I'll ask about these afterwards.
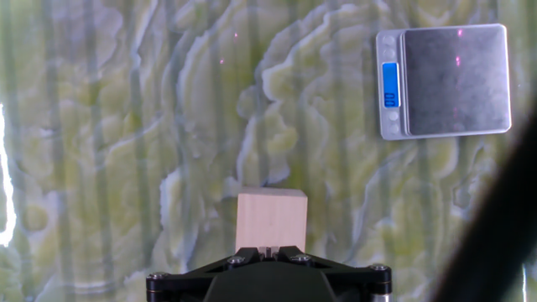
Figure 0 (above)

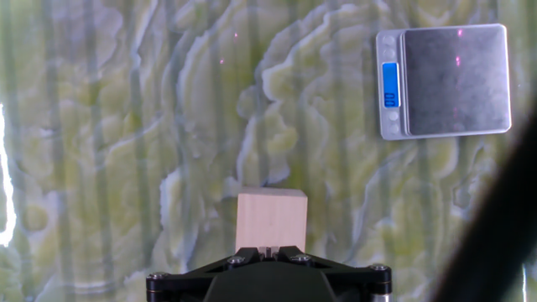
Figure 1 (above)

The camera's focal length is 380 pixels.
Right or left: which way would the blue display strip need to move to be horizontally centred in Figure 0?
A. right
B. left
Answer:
B
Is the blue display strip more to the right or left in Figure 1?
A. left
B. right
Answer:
B
